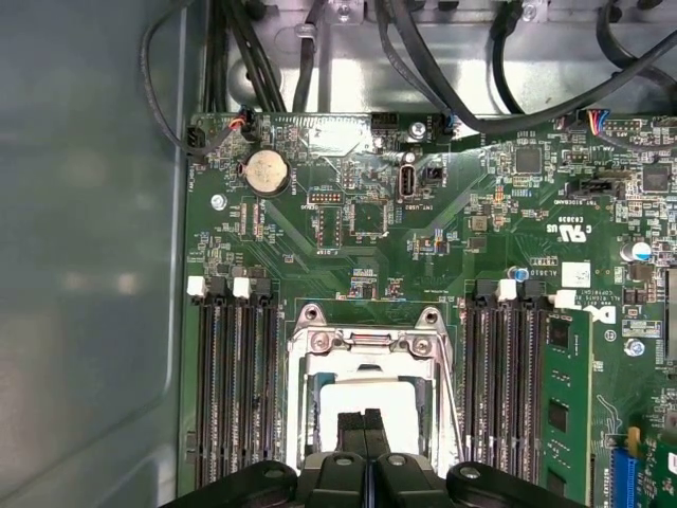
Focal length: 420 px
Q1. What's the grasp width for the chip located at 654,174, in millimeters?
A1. 12 mm

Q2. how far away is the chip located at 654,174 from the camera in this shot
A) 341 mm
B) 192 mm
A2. B) 192 mm

